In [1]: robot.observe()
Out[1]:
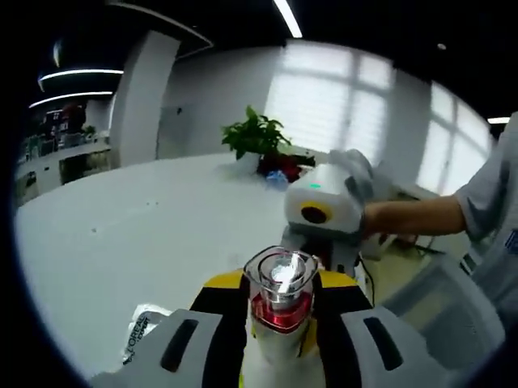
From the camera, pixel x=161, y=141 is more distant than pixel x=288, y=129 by 1.2 ft.
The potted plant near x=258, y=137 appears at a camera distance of 2.8 ft.
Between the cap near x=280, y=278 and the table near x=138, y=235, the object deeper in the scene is the table.
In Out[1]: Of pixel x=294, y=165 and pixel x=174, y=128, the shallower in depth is pixel x=294, y=165.
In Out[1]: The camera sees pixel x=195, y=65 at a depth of 6.9 ft.
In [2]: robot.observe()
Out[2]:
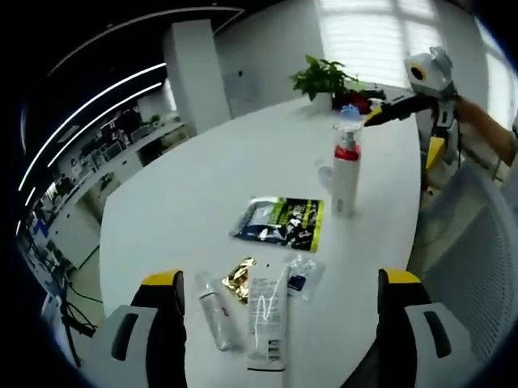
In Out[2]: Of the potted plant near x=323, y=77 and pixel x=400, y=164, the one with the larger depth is the potted plant near x=323, y=77.
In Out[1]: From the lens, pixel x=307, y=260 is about 0.3 ft away.
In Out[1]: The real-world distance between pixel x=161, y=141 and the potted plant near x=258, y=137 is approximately 9.2 ft.
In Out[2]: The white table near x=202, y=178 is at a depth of 1.6 ft.
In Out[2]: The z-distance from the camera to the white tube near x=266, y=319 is 0.5 ft.
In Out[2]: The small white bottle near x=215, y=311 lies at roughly 0.6 ft from the camera.
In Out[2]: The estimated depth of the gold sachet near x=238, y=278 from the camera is 0.8 ft.
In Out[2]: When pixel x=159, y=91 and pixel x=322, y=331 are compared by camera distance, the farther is pixel x=159, y=91.
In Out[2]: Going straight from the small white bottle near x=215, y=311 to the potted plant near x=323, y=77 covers 3.7 ft.
